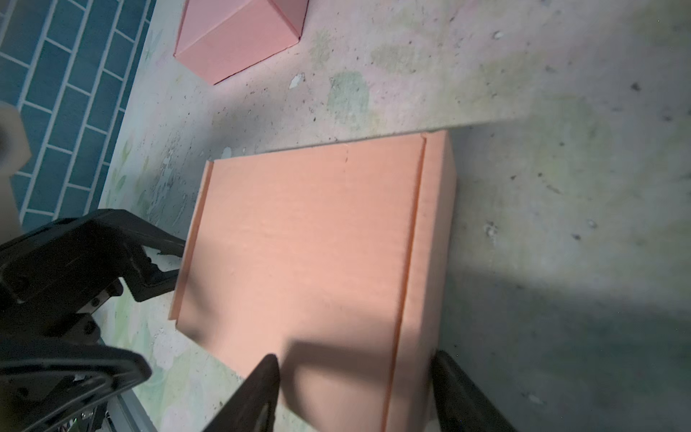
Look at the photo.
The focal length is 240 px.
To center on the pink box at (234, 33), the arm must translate left.
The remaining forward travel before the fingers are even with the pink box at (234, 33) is 20.0 cm.
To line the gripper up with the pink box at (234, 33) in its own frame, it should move 9.9 cm to the left and 13.2 cm up.
